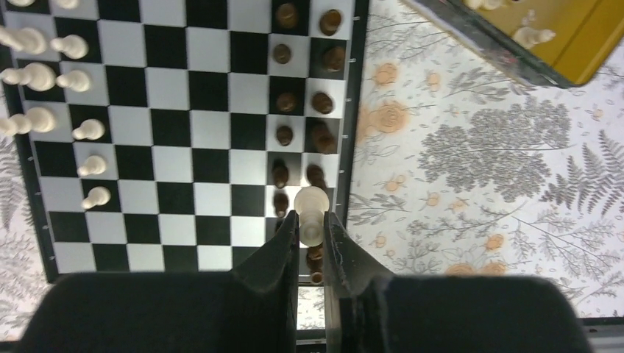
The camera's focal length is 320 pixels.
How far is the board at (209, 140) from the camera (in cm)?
26.6
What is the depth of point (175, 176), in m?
0.277
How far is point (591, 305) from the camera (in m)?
0.388
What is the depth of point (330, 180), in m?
0.290
